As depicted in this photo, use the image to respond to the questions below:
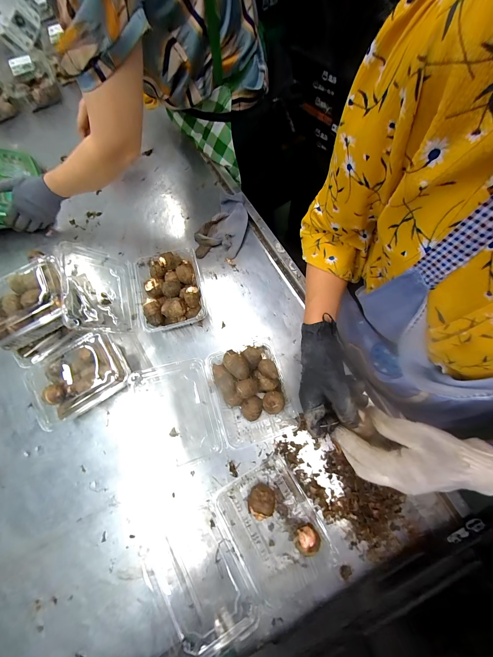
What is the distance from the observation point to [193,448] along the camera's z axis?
0.472 metres

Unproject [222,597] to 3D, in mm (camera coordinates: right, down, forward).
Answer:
(-39, 427, 403)

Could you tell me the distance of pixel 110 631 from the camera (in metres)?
0.394

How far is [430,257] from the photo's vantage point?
0.725 ft

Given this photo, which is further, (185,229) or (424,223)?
(185,229)

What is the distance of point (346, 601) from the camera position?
376 millimetres

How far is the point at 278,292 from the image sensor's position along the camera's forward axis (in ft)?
1.844

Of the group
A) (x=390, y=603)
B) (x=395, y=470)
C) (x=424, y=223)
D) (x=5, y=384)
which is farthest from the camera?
(x=5, y=384)

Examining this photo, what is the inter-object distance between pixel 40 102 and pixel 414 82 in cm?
117.8

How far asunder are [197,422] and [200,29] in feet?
2.196

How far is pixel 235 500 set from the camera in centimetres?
44.6

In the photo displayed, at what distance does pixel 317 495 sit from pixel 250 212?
0.591 meters

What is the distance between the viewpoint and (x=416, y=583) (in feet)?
1.149

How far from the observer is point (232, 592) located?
40.2 centimetres

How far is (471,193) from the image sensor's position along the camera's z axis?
18.3 cm

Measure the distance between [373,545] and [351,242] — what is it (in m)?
0.481

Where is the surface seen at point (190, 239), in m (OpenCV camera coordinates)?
(-0.141, -0.221, 0.636)

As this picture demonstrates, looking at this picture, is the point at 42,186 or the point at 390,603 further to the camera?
the point at 42,186

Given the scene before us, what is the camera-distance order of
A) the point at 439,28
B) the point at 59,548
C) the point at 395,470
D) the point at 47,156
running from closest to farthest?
1. the point at 439,28
2. the point at 395,470
3. the point at 59,548
4. the point at 47,156

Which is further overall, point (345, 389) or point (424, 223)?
point (345, 389)

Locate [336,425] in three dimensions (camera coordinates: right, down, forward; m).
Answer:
(0.110, 0.118, 0.310)

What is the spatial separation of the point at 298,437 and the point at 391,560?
21.8 cm

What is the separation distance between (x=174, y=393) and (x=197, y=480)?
0.162 metres
